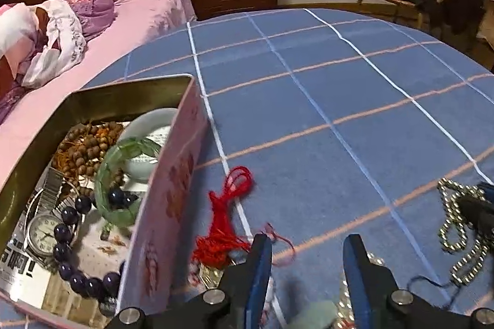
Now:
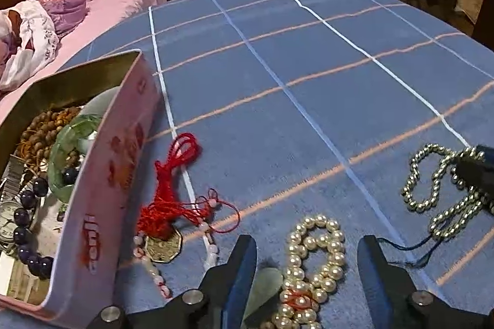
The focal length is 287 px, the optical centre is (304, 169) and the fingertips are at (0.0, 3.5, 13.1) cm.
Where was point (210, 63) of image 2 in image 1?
[256, 92]
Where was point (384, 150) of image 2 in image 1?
[425, 193]
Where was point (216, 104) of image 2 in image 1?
[266, 138]
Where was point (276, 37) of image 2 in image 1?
[320, 70]
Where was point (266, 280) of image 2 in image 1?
[321, 311]
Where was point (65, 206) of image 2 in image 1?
[109, 226]
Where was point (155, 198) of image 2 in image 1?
[211, 229]
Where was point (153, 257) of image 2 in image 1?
[208, 284]
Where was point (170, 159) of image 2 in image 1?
[225, 191]
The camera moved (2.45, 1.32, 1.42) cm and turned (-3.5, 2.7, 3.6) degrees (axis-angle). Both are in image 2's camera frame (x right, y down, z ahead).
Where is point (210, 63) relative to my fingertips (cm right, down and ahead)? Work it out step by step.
Same point in image 1: (256, 92)
Lens distortion: too large to triangulate
Depth ≈ 24.4 cm
Right of the camera ≈ -8.8 cm
Down from the camera ≈ -9.9 cm
From the fingertips = (right, down, depth) - fingertips = (-8.8, -9.9, 24.4) - (0.0, 3.5, 13.1) = (-8.8, -13.4, 11.3) cm
Between the fingers? no
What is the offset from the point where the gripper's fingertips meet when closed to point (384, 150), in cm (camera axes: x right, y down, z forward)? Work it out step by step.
Same point in image 1: (425, 193)
Lens distortion: too large to triangulate
Depth ≈ 18.2 cm
Right of the camera ≈ 5.2 cm
Down from the camera ≈ -1.3 cm
From the fingertips = (right, down, depth) - fingertips = (5.2, -1.3, 18.2) - (0.0, 3.5, 13.1) = (5.2, -4.8, 5.1) cm
Between the fingers? no
